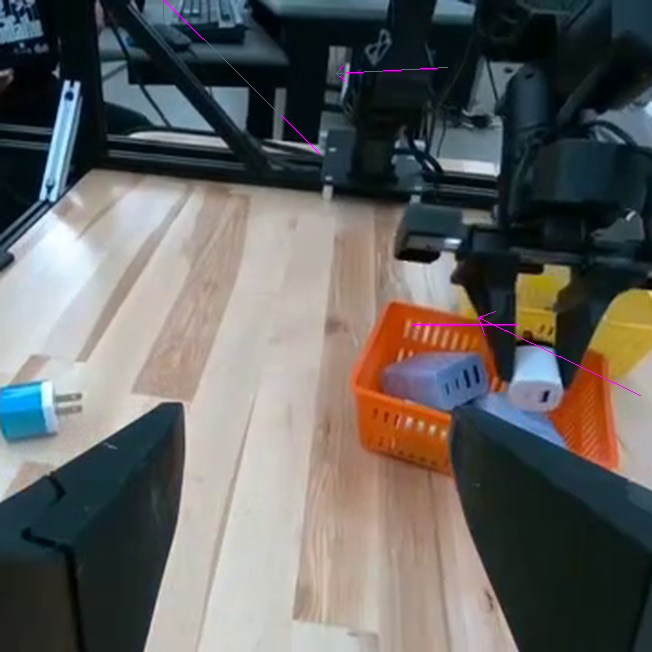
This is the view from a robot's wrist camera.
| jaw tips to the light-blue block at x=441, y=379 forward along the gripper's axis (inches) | 9.9 |
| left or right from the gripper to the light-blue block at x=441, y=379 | right |
